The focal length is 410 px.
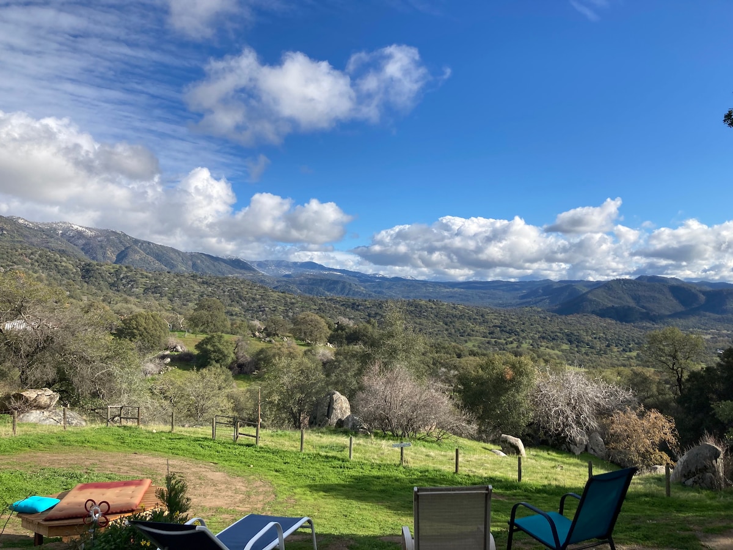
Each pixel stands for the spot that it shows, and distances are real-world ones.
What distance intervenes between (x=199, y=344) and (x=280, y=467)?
161 feet

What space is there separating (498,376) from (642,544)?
25.3 meters

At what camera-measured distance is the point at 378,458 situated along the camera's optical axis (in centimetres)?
1334

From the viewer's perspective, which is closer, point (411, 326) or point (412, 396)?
point (412, 396)

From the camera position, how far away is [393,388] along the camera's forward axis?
22.5m

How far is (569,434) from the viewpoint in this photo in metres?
25.4

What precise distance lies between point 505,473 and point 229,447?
8.85m

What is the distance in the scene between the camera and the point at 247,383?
164 ft

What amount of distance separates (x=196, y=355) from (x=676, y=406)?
5137cm

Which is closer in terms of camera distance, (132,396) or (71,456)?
(71,456)

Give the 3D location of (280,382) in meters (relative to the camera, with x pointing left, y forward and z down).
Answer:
(6.61, 31.81, 8.30)

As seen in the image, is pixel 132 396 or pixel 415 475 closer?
pixel 415 475

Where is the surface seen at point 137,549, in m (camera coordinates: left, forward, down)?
(2.04, 3.69, 2.45)

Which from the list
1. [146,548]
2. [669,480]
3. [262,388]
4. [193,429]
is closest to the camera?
[146,548]

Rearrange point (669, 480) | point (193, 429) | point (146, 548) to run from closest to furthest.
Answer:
point (146, 548), point (669, 480), point (193, 429)

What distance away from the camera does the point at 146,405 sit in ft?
72.6

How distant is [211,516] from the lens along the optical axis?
7.04 m

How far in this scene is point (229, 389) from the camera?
125 ft

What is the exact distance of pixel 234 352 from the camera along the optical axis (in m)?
57.6

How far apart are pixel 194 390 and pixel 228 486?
2581 cm

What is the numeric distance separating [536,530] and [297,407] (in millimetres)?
28843

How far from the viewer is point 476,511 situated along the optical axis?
11.4 ft

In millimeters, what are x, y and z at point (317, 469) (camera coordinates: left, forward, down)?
(1354, 11516, 5423)
